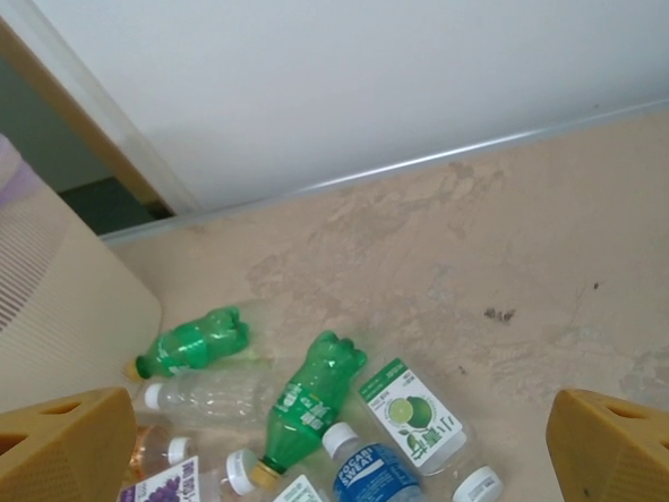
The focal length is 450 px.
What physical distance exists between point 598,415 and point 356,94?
67.5cm

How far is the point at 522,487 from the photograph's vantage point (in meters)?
0.368

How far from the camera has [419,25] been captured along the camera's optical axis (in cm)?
60.8

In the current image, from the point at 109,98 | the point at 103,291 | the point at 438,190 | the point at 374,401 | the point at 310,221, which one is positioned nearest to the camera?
the point at 374,401

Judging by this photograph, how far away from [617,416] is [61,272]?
55.8 cm

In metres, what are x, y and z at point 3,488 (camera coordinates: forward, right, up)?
(0.061, -0.045, -0.032)

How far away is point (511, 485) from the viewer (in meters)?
0.372

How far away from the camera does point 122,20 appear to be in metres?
0.641

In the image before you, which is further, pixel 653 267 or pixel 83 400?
pixel 653 267

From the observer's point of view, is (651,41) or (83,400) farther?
(651,41)

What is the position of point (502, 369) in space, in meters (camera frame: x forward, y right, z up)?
(0.436, 0.165, -0.117)

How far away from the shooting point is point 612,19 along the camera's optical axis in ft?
1.901

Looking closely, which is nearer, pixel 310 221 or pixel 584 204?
pixel 584 204

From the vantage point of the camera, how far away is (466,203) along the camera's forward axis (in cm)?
59.2

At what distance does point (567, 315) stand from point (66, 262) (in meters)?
0.553

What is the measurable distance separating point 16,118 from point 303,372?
2.368m

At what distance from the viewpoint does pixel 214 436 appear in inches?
20.06

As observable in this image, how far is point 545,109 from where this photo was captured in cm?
68.3

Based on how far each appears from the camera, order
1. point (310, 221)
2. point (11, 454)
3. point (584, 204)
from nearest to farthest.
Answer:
point (11, 454) → point (584, 204) → point (310, 221)

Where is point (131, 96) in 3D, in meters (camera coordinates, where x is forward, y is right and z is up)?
(0.737, -0.337, 0.256)

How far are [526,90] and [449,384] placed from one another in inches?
18.36

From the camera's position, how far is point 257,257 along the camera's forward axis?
0.682m

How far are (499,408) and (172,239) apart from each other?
613 millimetres
